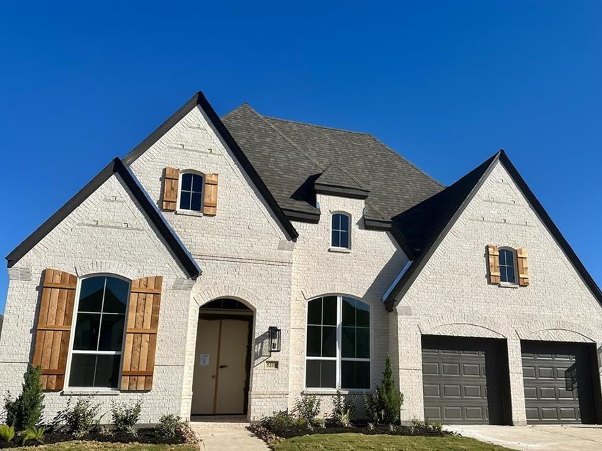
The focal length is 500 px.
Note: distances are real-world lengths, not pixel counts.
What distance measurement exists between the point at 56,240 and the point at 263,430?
21.8 ft

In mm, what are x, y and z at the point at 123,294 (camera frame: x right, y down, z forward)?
(-4258, 1670, 12241)

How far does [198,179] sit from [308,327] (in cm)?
522

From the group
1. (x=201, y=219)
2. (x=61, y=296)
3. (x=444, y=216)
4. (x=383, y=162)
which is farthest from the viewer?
(x=383, y=162)

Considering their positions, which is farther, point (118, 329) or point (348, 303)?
point (348, 303)

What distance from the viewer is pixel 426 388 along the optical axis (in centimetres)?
1433

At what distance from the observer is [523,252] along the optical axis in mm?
16142

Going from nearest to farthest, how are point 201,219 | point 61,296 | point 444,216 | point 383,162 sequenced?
point 61,296 < point 201,219 < point 444,216 < point 383,162

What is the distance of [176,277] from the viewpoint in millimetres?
12587

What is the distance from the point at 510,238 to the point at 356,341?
6.21m

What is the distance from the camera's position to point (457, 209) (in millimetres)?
15814

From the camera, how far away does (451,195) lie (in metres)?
17.9

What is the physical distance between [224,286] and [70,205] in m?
4.27

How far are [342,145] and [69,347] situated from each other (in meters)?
12.6

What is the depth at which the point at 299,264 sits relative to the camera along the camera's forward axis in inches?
580

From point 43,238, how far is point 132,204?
84.0 inches

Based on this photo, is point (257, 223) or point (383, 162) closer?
point (257, 223)

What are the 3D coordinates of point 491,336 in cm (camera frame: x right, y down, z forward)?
(577, 336, 1510)

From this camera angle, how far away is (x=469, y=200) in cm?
1613

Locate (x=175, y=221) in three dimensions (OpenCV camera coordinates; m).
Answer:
(-3.37, -0.12, 13.68)

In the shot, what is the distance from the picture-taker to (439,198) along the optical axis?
1868cm

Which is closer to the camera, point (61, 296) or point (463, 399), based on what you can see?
point (61, 296)

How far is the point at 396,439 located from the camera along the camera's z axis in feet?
37.5
